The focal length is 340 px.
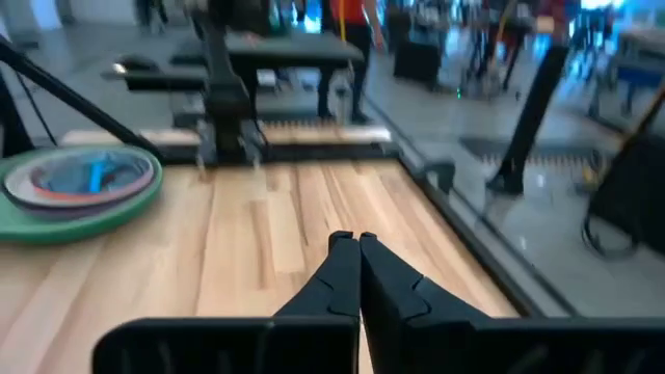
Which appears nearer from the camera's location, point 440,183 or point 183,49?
point 440,183

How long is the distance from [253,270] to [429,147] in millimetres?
2823

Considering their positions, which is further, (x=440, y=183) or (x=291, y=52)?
(x=291, y=52)

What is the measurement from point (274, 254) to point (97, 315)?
217mm

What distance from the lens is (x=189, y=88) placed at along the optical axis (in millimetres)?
1023

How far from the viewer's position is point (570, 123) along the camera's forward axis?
3.928 metres

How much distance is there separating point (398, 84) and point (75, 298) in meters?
4.782

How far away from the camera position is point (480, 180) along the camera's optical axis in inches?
101.41

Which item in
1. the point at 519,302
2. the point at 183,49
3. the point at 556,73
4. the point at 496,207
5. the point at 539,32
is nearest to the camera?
the point at 519,302

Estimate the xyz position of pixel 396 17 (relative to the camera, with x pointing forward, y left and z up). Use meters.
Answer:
(4.875, -0.951, 2.507)

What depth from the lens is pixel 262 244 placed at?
495 millimetres

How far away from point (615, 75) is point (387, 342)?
5.636 metres

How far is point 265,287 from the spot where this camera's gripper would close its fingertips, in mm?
350

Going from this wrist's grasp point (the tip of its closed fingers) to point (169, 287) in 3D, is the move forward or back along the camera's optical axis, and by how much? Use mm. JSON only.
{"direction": "forward", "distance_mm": 306}

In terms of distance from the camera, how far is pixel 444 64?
16.413 feet

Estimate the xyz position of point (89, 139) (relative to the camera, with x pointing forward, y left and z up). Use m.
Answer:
(0.716, 0.517, 0.107)

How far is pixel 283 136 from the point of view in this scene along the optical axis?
817mm

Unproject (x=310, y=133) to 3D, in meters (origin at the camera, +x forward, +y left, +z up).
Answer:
(0.846, 0.052, 0.140)

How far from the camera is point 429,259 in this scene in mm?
498

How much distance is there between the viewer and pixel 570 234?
80.80 inches

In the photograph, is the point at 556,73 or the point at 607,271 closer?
the point at 607,271

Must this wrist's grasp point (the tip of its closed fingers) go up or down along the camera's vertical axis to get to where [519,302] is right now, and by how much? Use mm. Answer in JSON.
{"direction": "down", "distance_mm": 126}

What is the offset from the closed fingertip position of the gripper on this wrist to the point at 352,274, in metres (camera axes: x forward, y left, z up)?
(-0.033, 0.006, -0.001)

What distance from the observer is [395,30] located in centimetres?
500.8

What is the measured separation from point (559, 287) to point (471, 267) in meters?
1.543

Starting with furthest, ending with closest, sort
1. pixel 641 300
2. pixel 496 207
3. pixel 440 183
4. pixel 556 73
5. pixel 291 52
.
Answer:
pixel 496 207, pixel 556 73, pixel 641 300, pixel 291 52, pixel 440 183

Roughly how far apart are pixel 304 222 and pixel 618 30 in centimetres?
540.1
